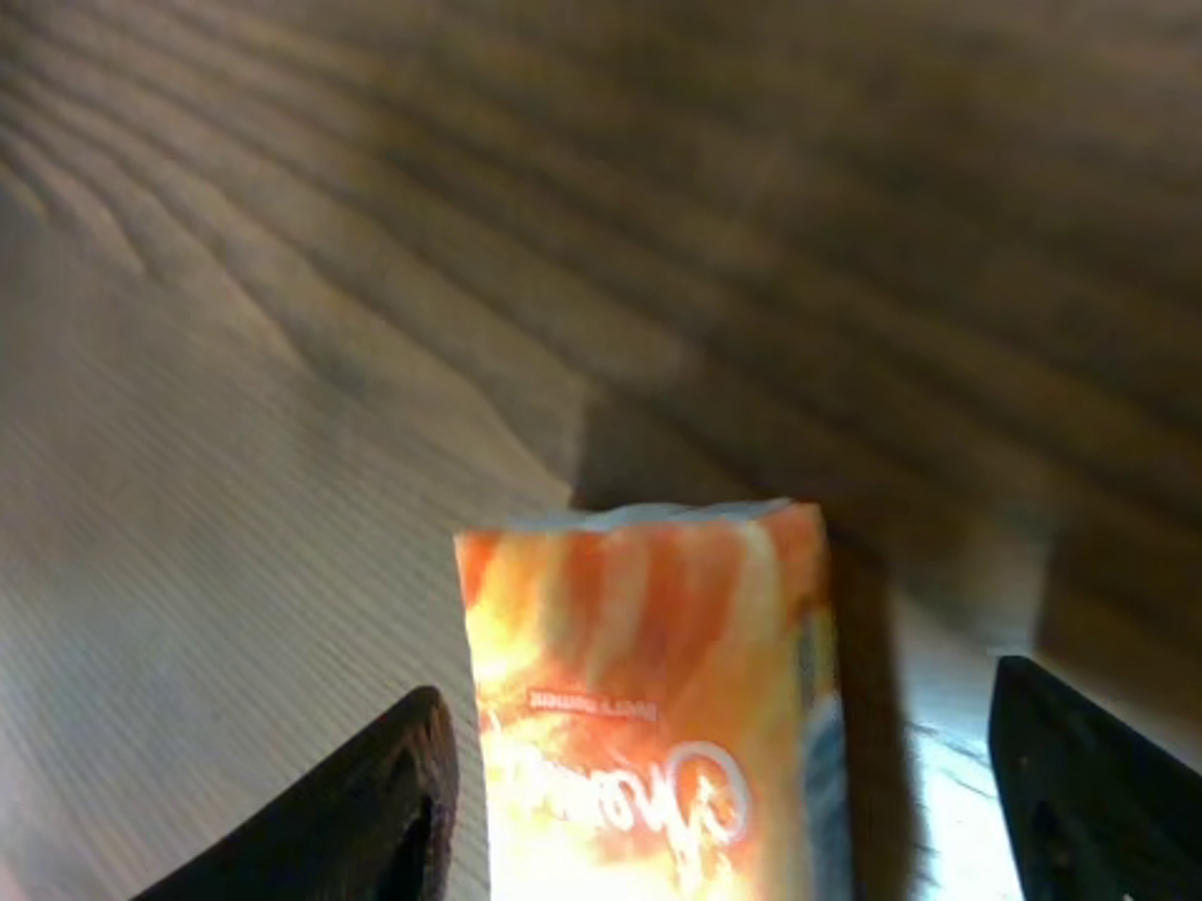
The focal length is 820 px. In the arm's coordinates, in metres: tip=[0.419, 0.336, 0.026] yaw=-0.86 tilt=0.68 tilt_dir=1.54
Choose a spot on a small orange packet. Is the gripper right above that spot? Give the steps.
Small orange packet: at (647, 609)
Where the gripper would land: (698, 744)
Gap right in the image ≈ -0.008 m
Gap up in the image ≈ 0.016 m
Image right, in the arm's axes = (cos(yaw), sin(yaw)) = (cos(-0.86), sin(-0.86)) = (0.652, -0.758)
Image up, in the arm's axes = (-sin(yaw), cos(yaw)) = (0.758, 0.652)
Move = gap right × image right + gap up × image up = -0.008 × (0.652, -0.758) + 0.016 × (0.758, 0.652) = (0.007, 0.016) m
New position = tip + move = (0.419, 0.336) + (0.007, 0.016) = (0.426, 0.352) m
Length of the move = √(0.007² + 0.016²) = 0.017 m
Lined up (within 0.02 m)? 0.017 < 0.02, so yes
